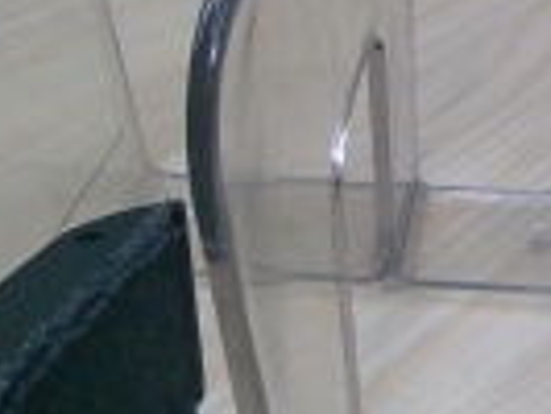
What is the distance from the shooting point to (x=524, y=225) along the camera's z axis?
0.238m

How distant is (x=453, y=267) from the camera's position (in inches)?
9.22

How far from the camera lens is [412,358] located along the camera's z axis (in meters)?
0.217

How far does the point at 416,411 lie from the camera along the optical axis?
0.206 metres
